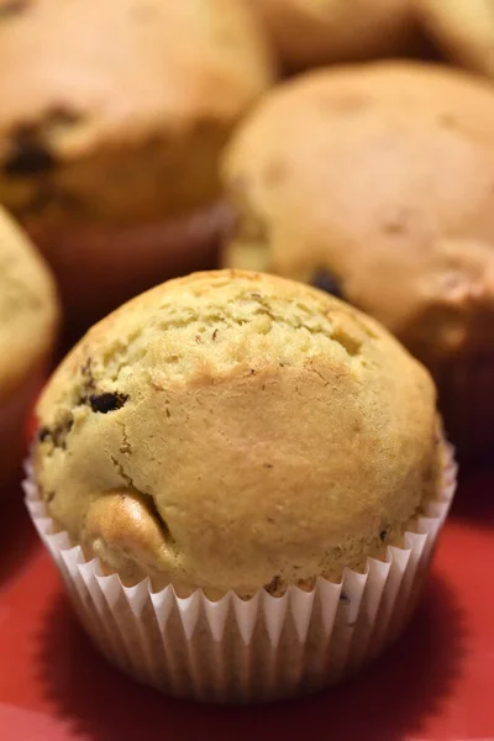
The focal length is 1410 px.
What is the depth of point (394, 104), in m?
0.302
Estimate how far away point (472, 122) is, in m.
0.296
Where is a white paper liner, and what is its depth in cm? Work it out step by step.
Pixel: (250, 626)
Endpoints: (87, 626), (413, 608)
Size in the image = sqrt((413 - 87)^2 + (626 - 608)^2) = 326 px
Physical size ≈ 5.4 cm
Depth = focal length * physical size / size in the image = 1410 * 5.4 / 326 = 23.4 cm
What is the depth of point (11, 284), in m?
0.277
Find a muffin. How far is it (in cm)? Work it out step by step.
Pixel: (238, 485)
Endpoints: (194, 274), (287, 693)
Size in the image = sqrt((287 - 194)^2 + (693 - 274)^2) = 429 px
Physical size ≈ 6.9 cm
Depth = focal length * physical size / size in the image = 1410 * 6.9 / 429 = 22.7 cm
